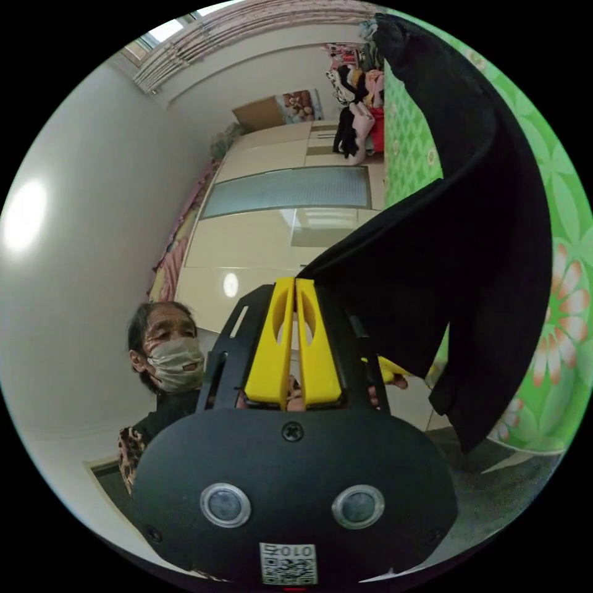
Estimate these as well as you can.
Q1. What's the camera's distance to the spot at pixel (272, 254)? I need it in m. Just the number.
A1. 1.2

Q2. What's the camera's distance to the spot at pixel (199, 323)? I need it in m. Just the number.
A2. 1.3

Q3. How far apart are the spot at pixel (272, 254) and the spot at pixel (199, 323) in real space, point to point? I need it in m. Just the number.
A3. 0.9

